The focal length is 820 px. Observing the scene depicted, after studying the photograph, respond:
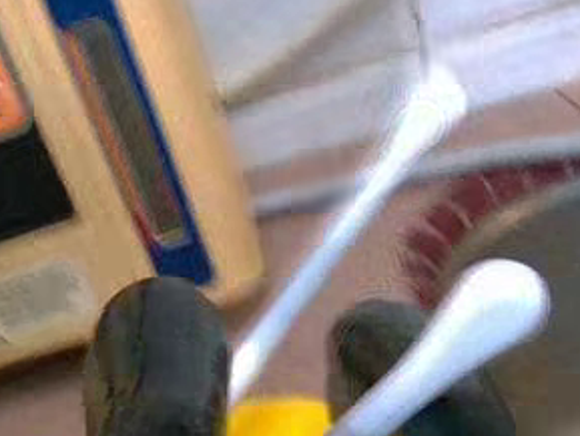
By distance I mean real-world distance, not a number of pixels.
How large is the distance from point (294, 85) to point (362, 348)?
324mm

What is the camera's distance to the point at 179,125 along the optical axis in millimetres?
240

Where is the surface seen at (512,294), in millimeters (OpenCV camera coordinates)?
(19, 7, 71)

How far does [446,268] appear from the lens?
307 mm

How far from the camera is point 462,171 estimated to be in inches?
13.79

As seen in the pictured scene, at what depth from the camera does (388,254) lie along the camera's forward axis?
31.0 cm

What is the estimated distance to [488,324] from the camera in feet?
0.24

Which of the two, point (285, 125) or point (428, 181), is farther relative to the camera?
point (285, 125)

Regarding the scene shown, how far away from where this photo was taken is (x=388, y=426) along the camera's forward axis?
0.07 meters

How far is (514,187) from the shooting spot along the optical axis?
0.34 meters

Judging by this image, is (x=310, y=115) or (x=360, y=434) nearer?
(x=360, y=434)

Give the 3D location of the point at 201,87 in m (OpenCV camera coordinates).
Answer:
(-0.027, -0.039, 0.253)

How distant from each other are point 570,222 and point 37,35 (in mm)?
225

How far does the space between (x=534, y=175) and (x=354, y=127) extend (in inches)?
3.92

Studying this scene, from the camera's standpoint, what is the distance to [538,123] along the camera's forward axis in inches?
14.96

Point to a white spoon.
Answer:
(452,336)

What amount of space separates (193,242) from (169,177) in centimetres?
2.2
